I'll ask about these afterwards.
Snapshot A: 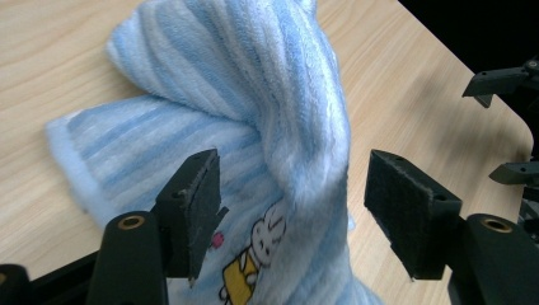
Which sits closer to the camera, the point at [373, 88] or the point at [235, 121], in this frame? the point at [235, 121]
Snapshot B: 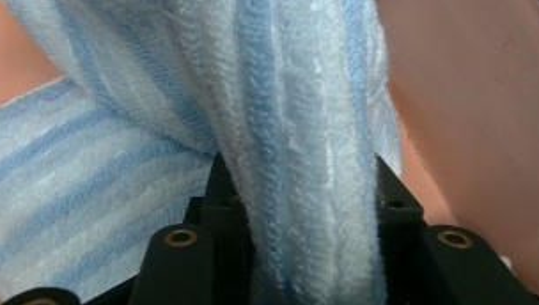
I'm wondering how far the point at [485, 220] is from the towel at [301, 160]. 118 mm
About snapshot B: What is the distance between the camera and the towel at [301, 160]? 68 mm
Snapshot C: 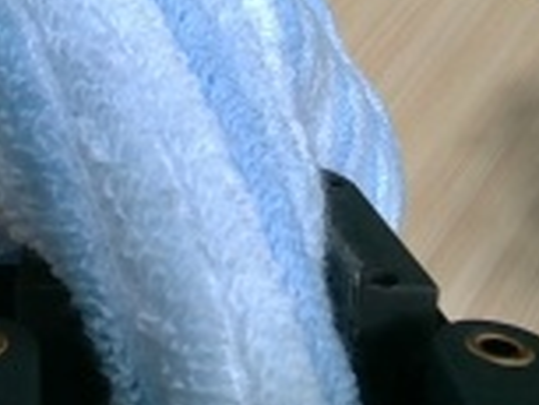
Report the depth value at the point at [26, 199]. 76 mm
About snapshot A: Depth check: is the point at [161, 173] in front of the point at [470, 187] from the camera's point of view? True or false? true
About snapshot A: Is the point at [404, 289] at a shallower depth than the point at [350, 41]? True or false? true
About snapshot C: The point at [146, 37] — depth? 76 mm
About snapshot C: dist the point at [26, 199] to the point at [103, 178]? 9 mm
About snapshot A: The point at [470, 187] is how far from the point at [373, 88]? 132 mm
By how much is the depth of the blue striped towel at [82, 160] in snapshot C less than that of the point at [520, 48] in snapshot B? 32 mm
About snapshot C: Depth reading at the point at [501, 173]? 432 mm
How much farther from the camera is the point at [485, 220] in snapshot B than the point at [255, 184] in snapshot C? 76 mm
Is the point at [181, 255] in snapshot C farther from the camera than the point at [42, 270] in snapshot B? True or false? false
